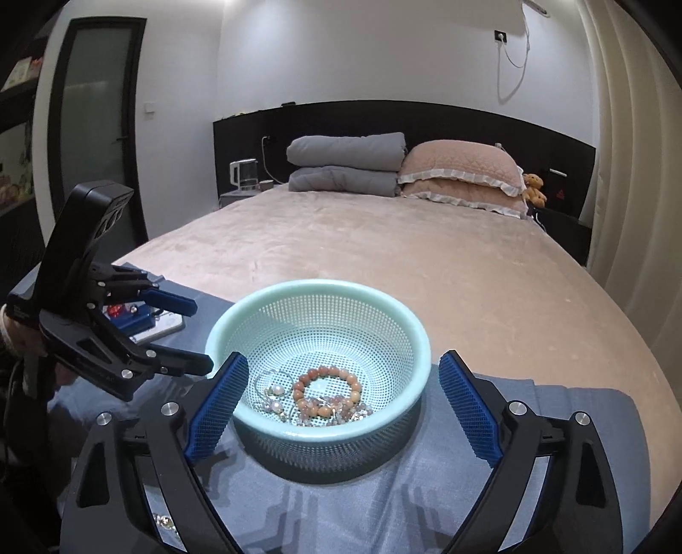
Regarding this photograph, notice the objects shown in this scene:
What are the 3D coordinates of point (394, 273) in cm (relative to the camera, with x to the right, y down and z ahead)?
(10.4, -2.0, 49.7)

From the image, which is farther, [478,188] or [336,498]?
[478,188]

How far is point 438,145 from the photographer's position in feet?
3.824

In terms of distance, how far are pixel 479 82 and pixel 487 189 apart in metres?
0.822

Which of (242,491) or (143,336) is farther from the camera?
(143,336)

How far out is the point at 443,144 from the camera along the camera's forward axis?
116.1 cm

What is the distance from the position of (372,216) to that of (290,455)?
2.575ft

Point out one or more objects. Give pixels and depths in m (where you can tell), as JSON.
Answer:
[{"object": "grey-blue cloth", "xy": [362, 507], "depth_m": 0.153}, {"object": "pale pink crystal bracelet", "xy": [341, 411]}, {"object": "orange bead bracelet", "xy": [326, 375]}, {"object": "white tray", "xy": [164, 326], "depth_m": 0.331}, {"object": "mint-green perforated basket", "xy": [383, 311], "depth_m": 0.287}]

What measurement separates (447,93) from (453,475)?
179.0 centimetres

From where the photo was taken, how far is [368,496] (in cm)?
16.2

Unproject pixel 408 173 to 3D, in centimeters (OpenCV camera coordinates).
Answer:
(33.8, -55.1, 119.9)

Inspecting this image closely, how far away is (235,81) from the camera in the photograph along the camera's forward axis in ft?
5.140

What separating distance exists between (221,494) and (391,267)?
469 millimetres

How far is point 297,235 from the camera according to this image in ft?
2.249

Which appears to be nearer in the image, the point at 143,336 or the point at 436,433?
the point at 436,433

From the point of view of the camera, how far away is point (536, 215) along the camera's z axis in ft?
3.376

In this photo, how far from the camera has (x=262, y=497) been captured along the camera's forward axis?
0.157 m

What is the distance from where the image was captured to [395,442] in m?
0.208
